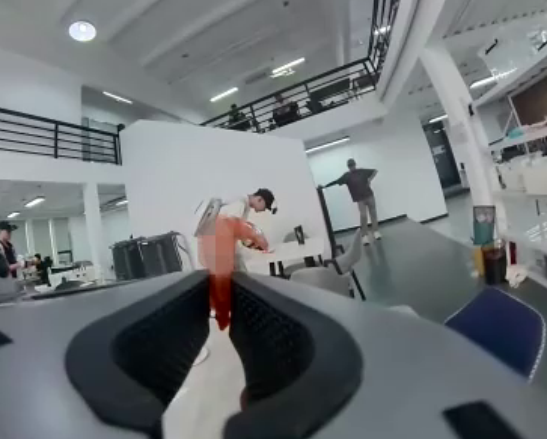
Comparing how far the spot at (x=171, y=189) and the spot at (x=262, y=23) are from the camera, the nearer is the spot at (x=171, y=189).
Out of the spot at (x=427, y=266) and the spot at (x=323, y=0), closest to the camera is the spot at (x=427, y=266).
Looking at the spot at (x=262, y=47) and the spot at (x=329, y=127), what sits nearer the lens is the spot at (x=329, y=127).
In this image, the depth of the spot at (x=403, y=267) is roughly 3.10 m.
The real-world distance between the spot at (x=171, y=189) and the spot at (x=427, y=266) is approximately 4.24 m.
